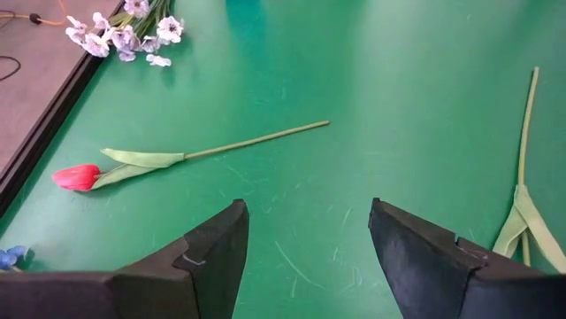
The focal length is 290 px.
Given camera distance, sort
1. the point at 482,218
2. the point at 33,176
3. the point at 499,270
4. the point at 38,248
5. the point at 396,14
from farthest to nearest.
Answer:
1. the point at 396,14
2. the point at 33,176
3. the point at 38,248
4. the point at 482,218
5. the point at 499,270

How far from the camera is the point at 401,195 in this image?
303 millimetres

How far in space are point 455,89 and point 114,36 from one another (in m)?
0.477

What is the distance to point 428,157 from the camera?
318 millimetres

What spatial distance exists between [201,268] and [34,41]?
8.342 feet

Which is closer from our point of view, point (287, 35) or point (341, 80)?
point (341, 80)

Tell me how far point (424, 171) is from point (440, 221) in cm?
5.6

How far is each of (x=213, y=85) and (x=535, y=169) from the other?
1.302 ft

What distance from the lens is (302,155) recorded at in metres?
0.338

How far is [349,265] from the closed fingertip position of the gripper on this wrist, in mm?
195

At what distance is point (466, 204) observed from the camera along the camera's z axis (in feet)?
0.955

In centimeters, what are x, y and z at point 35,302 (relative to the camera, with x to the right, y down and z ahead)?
(-3.1, 1.7, 3.5)

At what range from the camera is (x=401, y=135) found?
1.098ft

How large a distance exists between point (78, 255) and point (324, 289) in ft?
0.889

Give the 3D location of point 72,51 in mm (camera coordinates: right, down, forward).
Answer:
(-1334, -688, 1769)

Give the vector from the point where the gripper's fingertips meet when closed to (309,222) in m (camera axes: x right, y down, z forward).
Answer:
(0.015, 0.045, 0.192)

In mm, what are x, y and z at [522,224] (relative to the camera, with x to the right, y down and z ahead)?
(221, 58, 265)

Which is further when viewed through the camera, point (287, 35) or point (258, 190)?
point (287, 35)

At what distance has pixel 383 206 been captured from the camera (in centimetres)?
9.9

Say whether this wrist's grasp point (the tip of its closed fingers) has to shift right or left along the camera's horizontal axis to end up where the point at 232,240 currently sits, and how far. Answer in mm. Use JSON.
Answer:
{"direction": "left", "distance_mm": 26}

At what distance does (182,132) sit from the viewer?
37.3cm

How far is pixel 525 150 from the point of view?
30.9 centimetres

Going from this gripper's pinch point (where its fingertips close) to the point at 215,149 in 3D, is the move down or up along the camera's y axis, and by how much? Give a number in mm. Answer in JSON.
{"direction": "up", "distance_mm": 35}

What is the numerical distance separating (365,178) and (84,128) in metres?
0.383

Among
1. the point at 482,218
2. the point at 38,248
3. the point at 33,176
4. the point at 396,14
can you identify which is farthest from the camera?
the point at 396,14

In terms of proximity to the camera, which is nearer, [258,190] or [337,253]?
[337,253]

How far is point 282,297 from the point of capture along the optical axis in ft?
0.895
